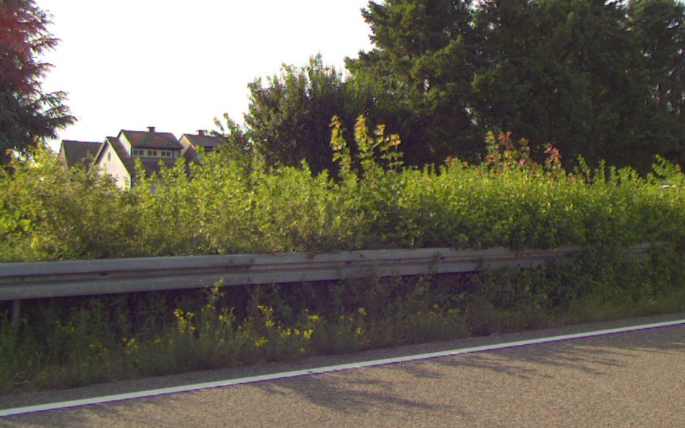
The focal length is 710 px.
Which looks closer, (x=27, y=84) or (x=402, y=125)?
(x=27, y=84)

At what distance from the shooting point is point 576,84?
3644 centimetres

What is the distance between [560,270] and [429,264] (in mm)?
2144

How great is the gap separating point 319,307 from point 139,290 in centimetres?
194

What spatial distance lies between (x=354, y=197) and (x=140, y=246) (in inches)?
119

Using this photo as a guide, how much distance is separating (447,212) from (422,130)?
23.3 meters

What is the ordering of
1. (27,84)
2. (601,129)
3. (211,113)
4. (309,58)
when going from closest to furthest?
(27,84), (309,58), (211,113), (601,129)

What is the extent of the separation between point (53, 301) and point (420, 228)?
13.6 feet

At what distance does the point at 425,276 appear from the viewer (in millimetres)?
8593

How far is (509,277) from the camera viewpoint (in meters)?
8.84

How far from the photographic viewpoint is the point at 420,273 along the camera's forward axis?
8390 millimetres

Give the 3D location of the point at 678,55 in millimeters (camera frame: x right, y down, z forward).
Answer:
(20796, -9555, 45739)

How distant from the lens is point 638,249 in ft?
32.6

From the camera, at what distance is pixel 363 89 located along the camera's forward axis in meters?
31.8

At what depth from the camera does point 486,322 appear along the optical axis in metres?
7.70

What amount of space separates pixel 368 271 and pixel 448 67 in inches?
1036

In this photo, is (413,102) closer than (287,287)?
No

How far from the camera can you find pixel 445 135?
32644mm

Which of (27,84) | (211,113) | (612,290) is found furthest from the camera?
(211,113)

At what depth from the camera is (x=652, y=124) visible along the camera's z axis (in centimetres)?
4361

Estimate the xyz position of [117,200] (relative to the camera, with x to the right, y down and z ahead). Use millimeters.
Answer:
(-2387, -132, 7362)

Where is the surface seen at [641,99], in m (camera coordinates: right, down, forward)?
(18.60, -6.91, 45.88)

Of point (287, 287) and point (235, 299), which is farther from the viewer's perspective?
point (287, 287)
